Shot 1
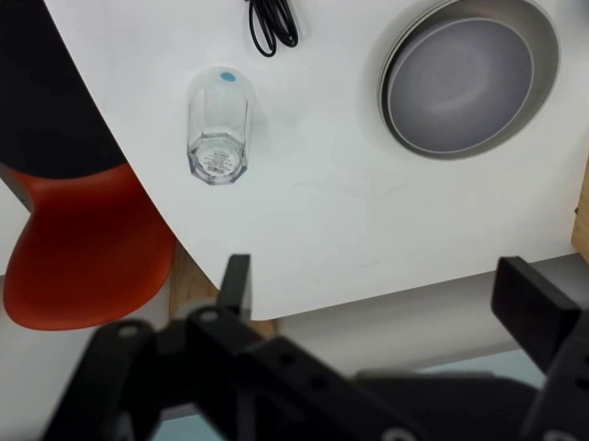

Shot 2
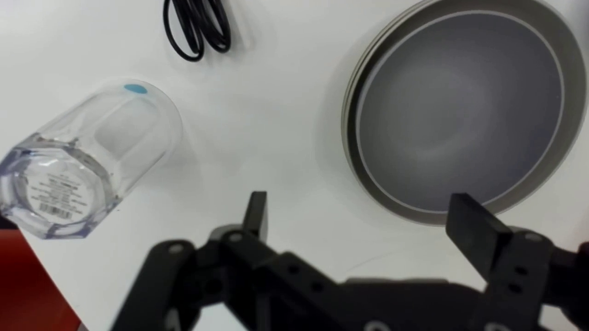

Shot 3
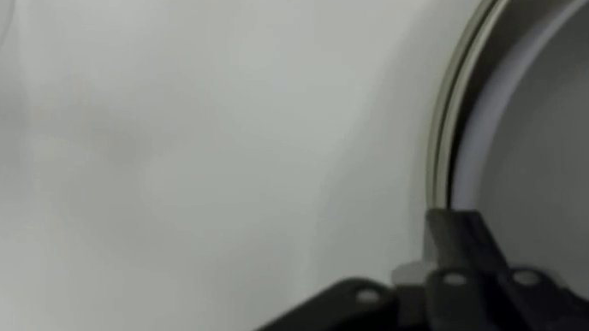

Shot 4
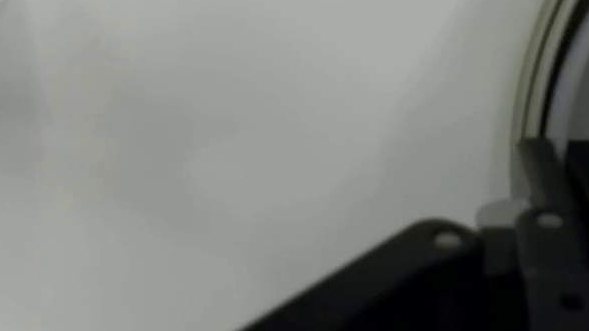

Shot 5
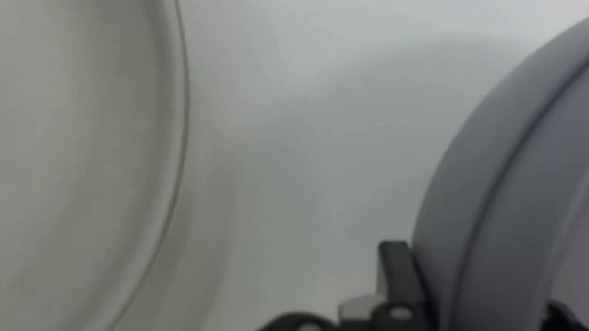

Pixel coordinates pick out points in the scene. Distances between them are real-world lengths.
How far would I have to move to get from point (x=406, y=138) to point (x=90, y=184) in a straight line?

They're about 11.9 cm apart.

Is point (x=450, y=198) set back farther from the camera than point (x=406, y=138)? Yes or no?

no

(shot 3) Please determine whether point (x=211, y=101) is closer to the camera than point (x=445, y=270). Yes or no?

no

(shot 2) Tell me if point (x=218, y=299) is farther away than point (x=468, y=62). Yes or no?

no

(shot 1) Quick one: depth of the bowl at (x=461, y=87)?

62.2 cm from the camera.

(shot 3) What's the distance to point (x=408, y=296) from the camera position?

It's about 12.8 cm away.

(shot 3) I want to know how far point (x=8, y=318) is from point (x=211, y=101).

I'd say 12.2 cm.

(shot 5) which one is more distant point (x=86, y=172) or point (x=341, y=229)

Point (x=341, y=229) is farther.

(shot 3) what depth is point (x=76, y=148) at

25.2 cm or so.

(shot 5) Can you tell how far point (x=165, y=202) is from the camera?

Roughly 17.7 cm.

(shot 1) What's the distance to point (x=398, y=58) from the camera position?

It's roughly 54.0 cm from the lens.

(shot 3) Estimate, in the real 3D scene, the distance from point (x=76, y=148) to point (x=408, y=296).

Looks like 16.8 cm.

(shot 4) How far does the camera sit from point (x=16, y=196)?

Its depth is about 24.1 cm.

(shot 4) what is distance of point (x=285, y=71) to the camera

Point (x=285, y=71) sits about 22.9 cm away.

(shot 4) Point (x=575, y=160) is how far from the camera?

Around 14.7 cm.

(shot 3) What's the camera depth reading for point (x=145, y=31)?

Maybe 24.5 cm.

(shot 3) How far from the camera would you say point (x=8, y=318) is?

Depth: 26.5 cm.

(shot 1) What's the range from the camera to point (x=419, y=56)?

I'd estimate 58.9 cm.

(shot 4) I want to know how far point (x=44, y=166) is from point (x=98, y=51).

The distance is about 3.9 cm.

